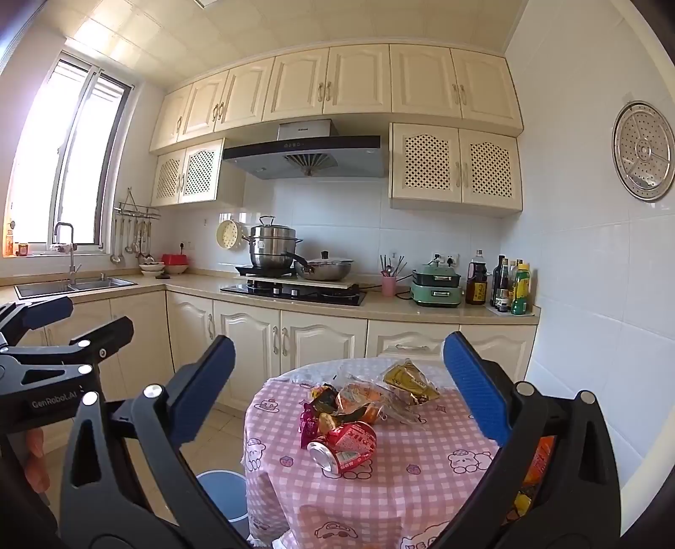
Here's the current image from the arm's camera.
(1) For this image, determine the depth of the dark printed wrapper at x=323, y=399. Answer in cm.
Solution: 48.0 centimeters
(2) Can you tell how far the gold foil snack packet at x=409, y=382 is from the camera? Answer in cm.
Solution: 49.1 centimeters
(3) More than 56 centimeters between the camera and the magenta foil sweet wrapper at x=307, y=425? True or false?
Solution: false
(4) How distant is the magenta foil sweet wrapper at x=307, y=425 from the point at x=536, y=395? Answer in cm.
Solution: 41.8 centimeters
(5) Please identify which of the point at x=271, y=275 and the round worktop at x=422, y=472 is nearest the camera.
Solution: the round worktop at x=422, y=472
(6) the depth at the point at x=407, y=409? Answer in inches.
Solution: 18.4 inches
